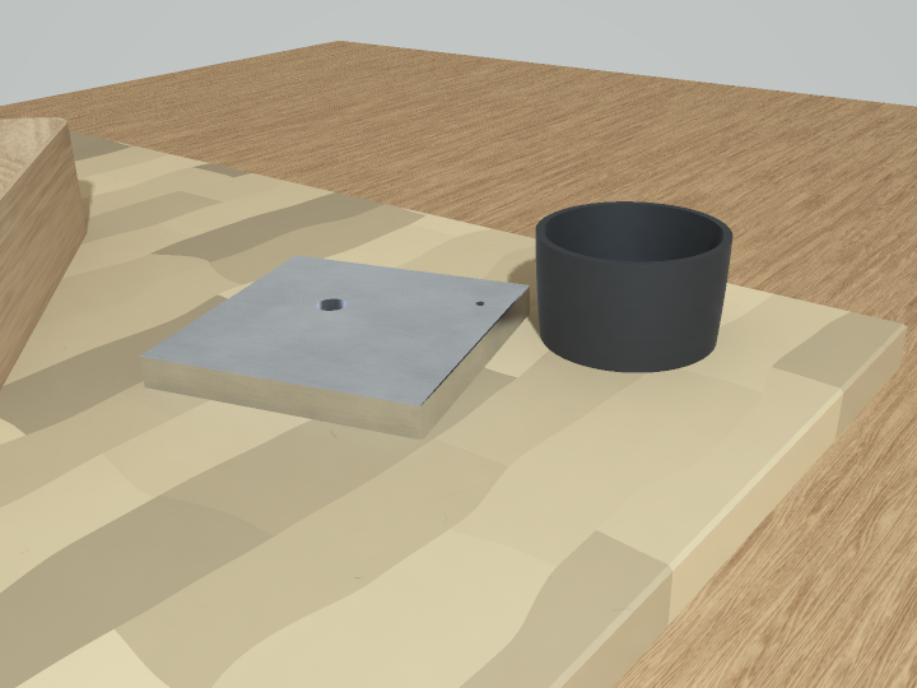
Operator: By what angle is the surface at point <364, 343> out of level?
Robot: 0°
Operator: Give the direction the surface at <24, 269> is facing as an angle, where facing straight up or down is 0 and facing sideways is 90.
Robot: 90°
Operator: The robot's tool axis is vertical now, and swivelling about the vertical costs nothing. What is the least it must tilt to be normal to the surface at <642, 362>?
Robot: 85°
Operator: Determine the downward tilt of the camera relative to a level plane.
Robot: 25°
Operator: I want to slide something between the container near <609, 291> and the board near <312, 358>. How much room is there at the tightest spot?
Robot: 1.0 cm
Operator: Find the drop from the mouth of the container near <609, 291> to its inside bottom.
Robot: 5.8 cm
